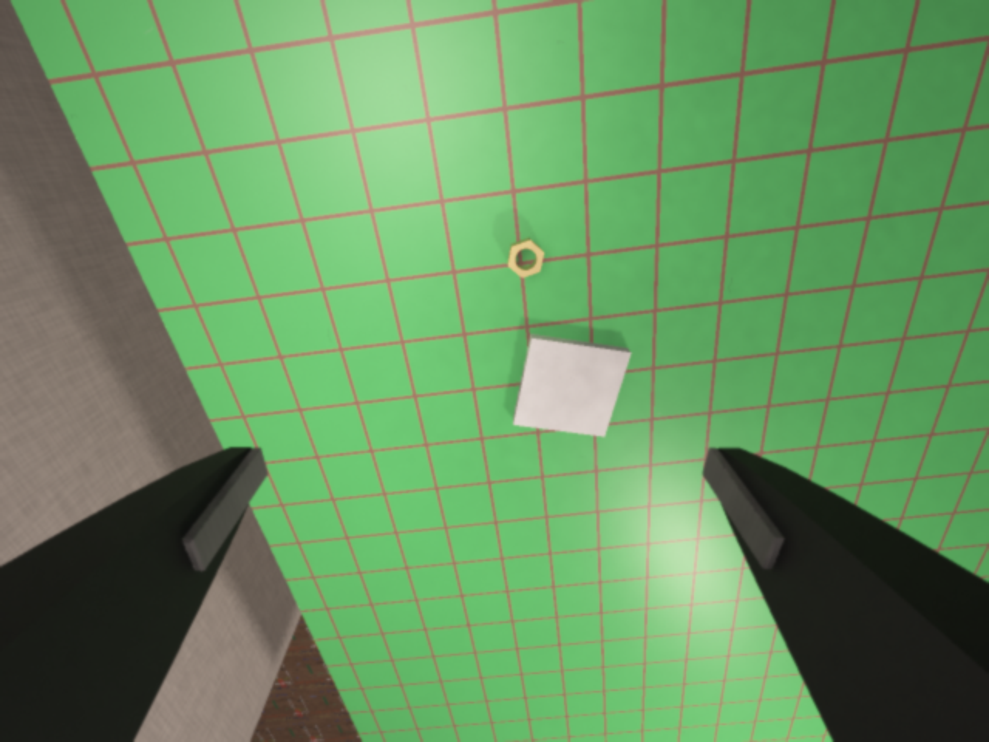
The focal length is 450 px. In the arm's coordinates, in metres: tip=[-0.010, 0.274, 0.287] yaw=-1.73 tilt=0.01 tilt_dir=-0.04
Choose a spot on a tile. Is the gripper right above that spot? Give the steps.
Tile: at (569, 385)
Where the gripper would land: (488, 261)
Error right in the picture ≈ 0.056 m
Error up in the picture ≈ -0.081 m
Picture right, in the arm's axes = (cos(yaw), sin(yaw)) = (cos(-1.73), sin(-1.73)) = (-0.159, -0.987)
Picture up, in the arm's axes = (-sin(yaw), cos(yaw)) = (0.987, -0.159)
Move = error right * picture right + error up * picture up = 0.056 * (-0.159, -0.987) + (-0.081) * (0.987, -0.159) = (-0.089, -0.042) m
New position = tip + move = (-0.010, 0.274) + (-0.089, -0.042) = (-0.099, 0.232) m
Length of the move = sqrt((-0.089)^2 + (-0.042)^2) = 0.098 m
Lined up (within 0.02 m)? 0.098 >= 0.02, so no
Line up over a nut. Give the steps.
Nut: at (533, 265)
Where the gripper would land: (488, 261)
Error right in the picture ≈ 0.027 m
Error up in the picture ≈ -0.001 m
Picture right, in the arm's axes = (cos(yaw), sin(yaw)) = (cos(-1.73), sin(-1.73)) = (-0.159, -0.987)
Picture up, in the arm's axes = (-sin(yaw), cos(yaw)) = (0.987, -0.159)
Move = error right * picture right + error up * picture up = 0.027 * (-0.159, -0.987) + (-0.001) * (0.987, -0.159) = (-0.005, -0.026) m
New position = tip + move = (-0.010, 0.274) + (-0.005, -0.026) = (-0.015, 0.248) m
Length of the move = sqrt((-0.005)^2 + (-0.026)^2) = 0.026 m
Lined up before the move (within 0.02 m)? 0.026 >= 0.02, so no
